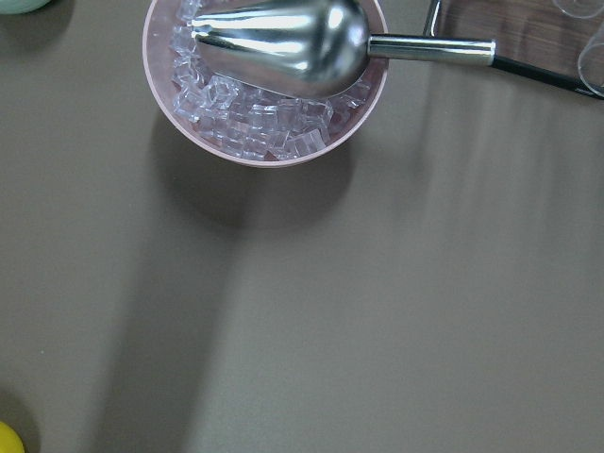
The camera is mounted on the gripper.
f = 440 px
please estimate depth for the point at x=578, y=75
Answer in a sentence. I'd estimate 0.470m.
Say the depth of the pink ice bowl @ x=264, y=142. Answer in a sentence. That's 0.392m.
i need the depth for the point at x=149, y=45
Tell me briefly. 0.364m.
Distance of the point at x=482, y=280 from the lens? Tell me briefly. 0.443m, roughly.
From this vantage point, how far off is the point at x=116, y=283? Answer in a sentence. It's roughly 0.421m from the lens.
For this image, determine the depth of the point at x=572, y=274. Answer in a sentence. Its depth is about 0.449m.
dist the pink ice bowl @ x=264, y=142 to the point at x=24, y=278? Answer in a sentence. I'd say 0.266m.
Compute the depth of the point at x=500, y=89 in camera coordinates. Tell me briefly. Depth: 0.468m.
